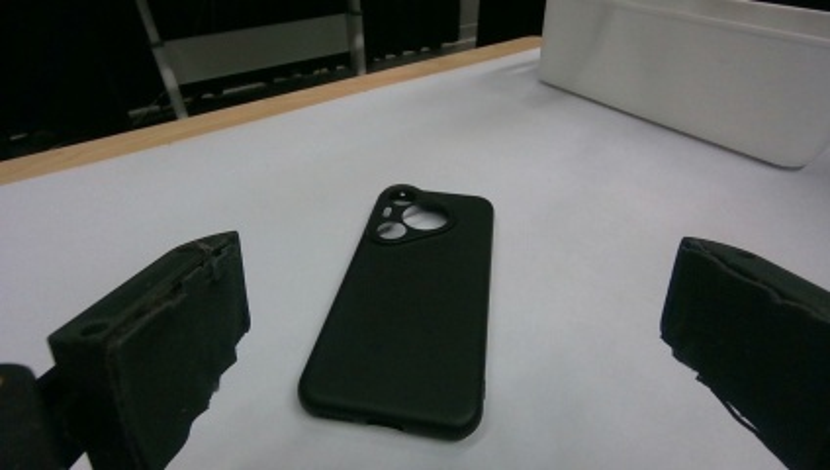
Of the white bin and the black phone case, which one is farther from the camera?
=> The white bin.
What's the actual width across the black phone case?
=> Approximately 7.5 cm.
